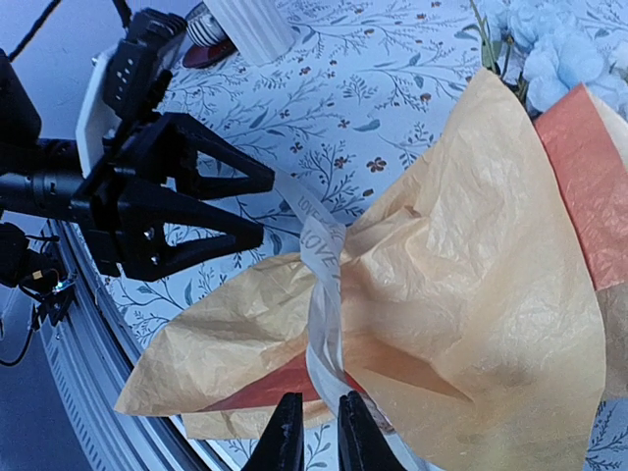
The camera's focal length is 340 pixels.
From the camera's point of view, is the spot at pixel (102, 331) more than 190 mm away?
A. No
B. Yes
B.
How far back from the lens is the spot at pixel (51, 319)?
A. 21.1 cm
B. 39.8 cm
B.
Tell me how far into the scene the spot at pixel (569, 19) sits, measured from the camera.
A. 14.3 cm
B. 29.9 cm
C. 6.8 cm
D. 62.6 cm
A.
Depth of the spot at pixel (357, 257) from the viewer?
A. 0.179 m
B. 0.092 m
A.
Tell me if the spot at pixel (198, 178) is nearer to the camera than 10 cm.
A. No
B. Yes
A.
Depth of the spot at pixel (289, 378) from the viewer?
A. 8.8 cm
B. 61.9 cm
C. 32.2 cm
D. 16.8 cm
D.
